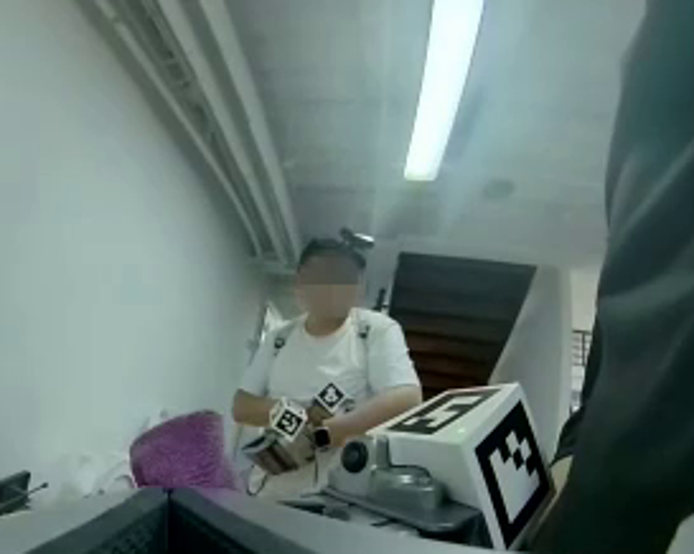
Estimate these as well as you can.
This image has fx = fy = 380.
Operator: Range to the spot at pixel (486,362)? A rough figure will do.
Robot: About 4.2 m.
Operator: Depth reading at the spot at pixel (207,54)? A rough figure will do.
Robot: About 1.5 m.
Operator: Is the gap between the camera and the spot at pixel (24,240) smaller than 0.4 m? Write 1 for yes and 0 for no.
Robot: 0
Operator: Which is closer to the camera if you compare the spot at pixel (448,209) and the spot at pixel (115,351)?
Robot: The spot at pixel (115,351).
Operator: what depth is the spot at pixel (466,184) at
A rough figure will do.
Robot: About 2.7 m.
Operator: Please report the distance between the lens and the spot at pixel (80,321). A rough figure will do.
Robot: About 1.2 m.
